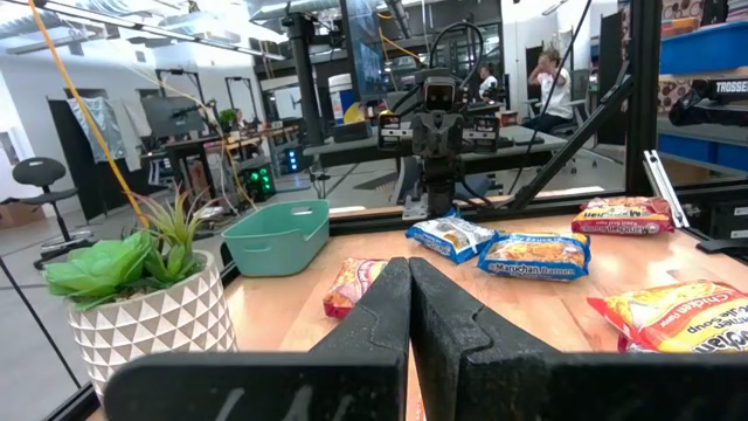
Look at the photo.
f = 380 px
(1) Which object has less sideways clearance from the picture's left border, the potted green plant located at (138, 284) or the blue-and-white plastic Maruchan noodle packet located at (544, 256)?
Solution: The potted green plant.
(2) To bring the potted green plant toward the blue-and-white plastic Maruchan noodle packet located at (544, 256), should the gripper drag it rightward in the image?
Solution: Yes.
